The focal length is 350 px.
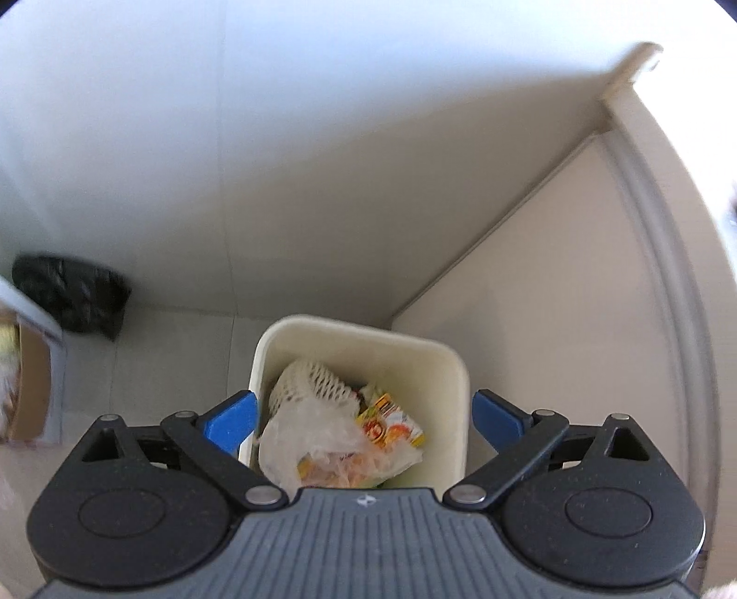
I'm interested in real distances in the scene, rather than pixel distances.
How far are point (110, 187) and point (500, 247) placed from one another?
1.571ft

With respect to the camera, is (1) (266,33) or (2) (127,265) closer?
(1) (266,33)

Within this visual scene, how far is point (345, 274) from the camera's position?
526mm

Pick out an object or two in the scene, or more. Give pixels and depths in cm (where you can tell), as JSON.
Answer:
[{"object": "black trash bag", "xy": [73, 292], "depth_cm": 46.9}, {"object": "white foam net", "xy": [306, 381]}, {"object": "clear plastic bag", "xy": [312, 437]}, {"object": "cardboard box", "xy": [30, 383]}, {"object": "cream cabinet panel", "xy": [577, 299], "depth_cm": 27.5}, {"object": "cream trash bin", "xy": [454, 369], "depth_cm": 33.0}]

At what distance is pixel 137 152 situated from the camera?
0.879 ft

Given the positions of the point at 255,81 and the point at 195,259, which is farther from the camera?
the point at 195,259

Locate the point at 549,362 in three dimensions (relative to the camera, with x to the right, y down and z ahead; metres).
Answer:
(0.179, 0.061, 0.302)

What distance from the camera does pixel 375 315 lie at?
0.680m

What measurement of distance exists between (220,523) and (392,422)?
1.013ft

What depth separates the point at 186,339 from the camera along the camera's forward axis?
2.168 ft

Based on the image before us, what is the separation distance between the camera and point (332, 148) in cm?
29.7

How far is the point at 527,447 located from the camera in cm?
7.2

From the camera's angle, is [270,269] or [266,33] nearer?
[266,33]

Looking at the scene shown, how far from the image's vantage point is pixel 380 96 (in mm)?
243

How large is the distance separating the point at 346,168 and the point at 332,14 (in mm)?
162

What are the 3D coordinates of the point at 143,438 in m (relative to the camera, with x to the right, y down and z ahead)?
(-0.062, 0.038, 0.074)

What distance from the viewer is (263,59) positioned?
20.4 cm

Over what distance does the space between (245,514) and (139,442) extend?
47mm
